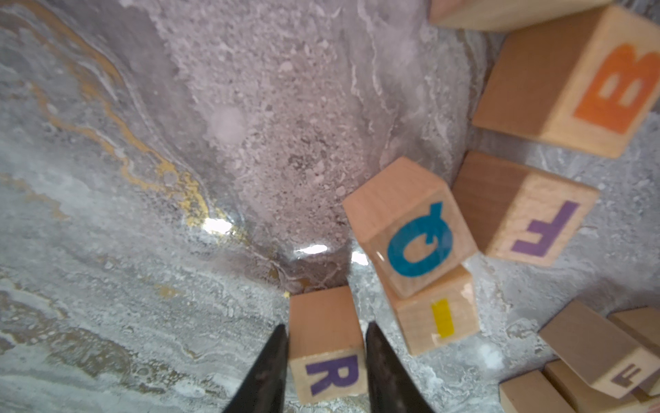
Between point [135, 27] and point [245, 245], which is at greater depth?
point [245, 245]
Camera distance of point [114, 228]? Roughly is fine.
9 cm
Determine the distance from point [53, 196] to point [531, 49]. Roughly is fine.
16 cm
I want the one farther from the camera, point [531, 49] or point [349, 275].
point [349, 275]
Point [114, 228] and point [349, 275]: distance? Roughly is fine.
10 cm
